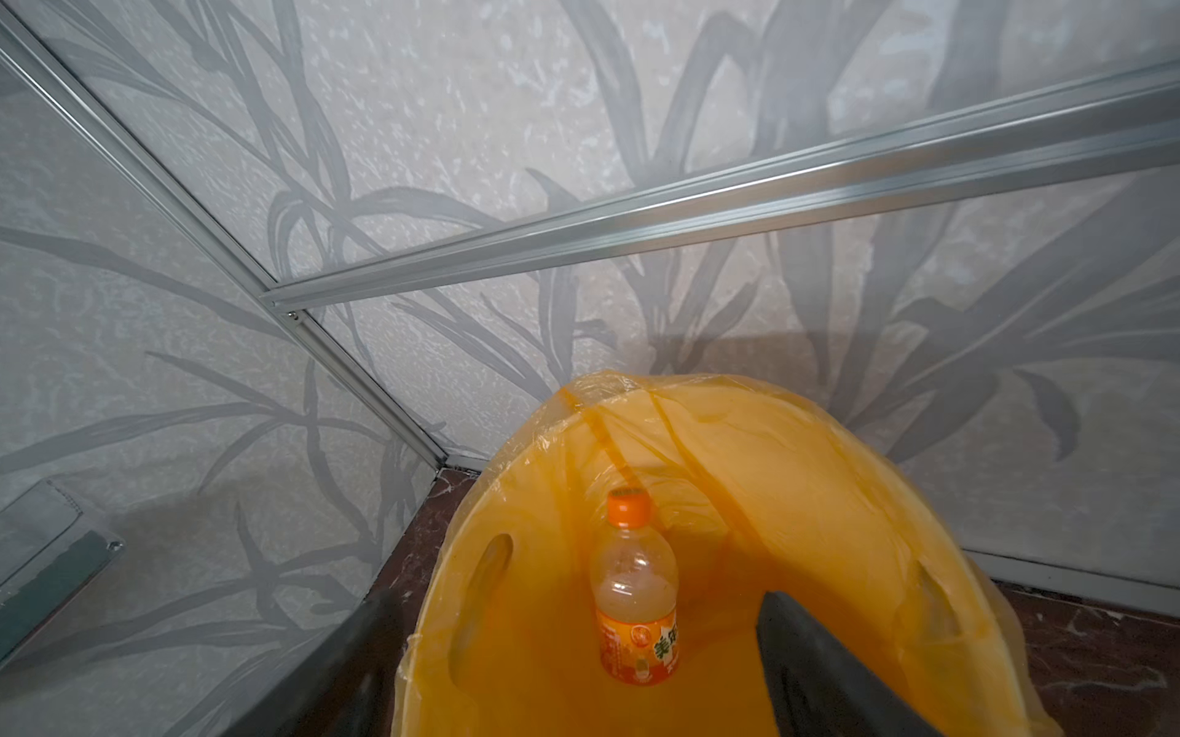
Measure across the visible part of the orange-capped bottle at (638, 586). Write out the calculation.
Real span ≈ 6.4 cm
Opposite edges: (594, 587), (678, 586)
Span in the image = √((678 - 594)² + (587 - 586)²) = 84 px
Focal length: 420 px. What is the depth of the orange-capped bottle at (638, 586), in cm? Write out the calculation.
Distance = focal length × real span / span in the image = 420 × 6.4 / 84 = 32.0 cm
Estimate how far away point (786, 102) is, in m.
0.22
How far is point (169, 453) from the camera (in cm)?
54.5
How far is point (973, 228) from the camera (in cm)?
22.9
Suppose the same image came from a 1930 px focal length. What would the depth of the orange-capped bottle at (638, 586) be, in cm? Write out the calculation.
Distance = focal length × real span / span in the image = 1930 × 6.4 / 84 = 147.0 cm
